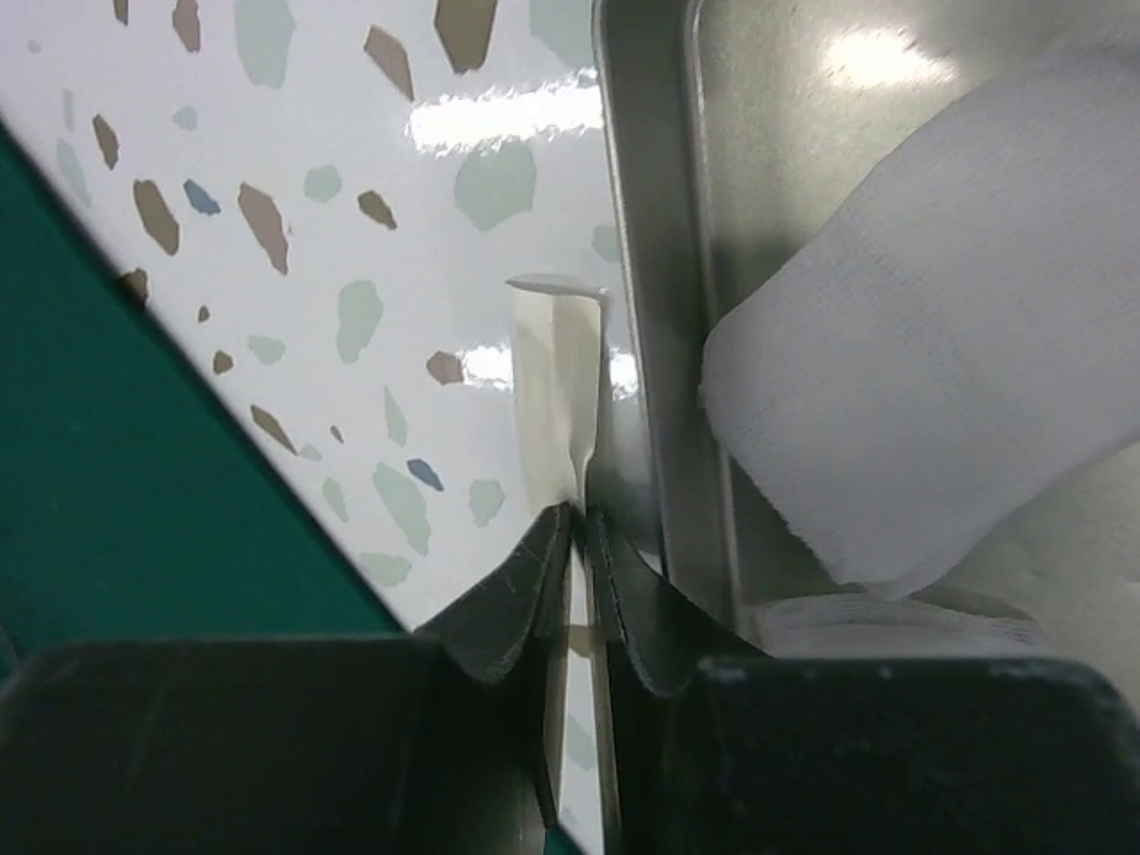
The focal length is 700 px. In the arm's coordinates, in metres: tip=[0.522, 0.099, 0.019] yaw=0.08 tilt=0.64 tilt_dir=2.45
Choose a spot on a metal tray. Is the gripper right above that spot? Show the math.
Metal tray: pixel (754, 107)
Going straight down, the gripper lands at: (577, 522)
Offset right in the image ≈ 0.031 m
Offset up in the image ≈ 0.081 m
Image right, in the arm's axes = (cos(yaw), sin(yaw)) = (cos(0.08), sin(0.08)) = (0.997, 0.080)
Image up, in the arm's axes = (-sin(yaw), cos(yaw)) = (-0.080, 0.997)
Move = offset right * image right + offset up * image up = 0.031 * (0.997, 0.080) + 0.081 * (-0.080, 0.997) = (0.024, 0.083) m
Target = tip + move = (0.522, 0.099) + (0.024, 0.083) = (0.546, 0.182) m
Length of the move = sqrt(0.024^2 + 0.083^2) = 0.086 m
Lined up (within 0.02 m)? 0.086 >= 0.02, so no
